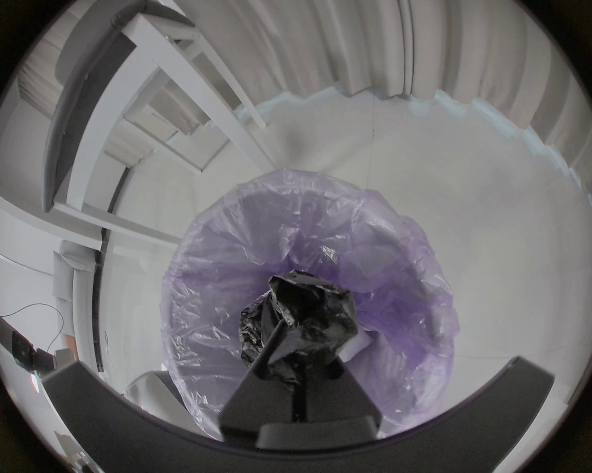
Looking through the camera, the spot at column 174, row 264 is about 133 millimetres away.
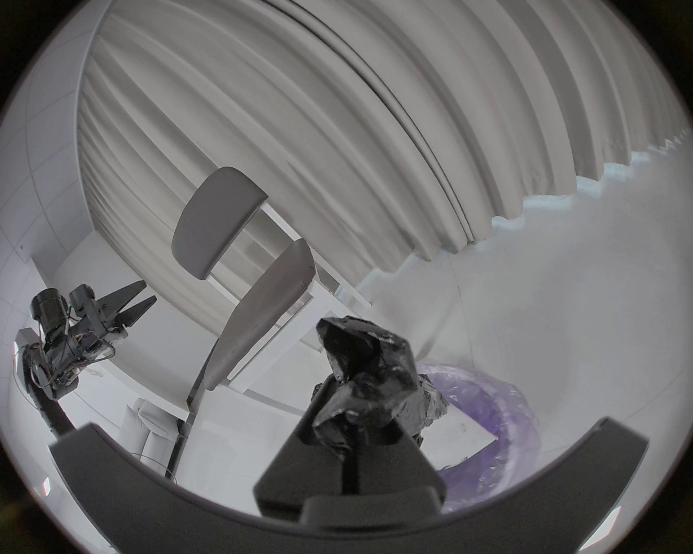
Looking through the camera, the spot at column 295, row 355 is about 970 millimetres away.
